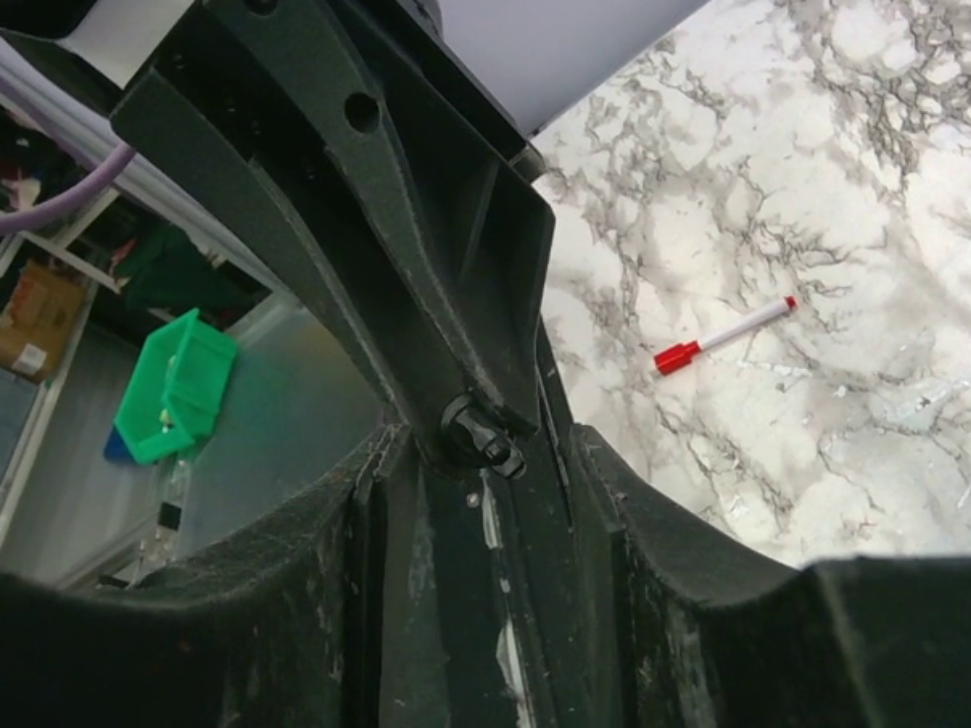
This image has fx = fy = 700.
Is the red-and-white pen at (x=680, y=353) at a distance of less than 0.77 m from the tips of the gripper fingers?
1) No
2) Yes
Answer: 2)
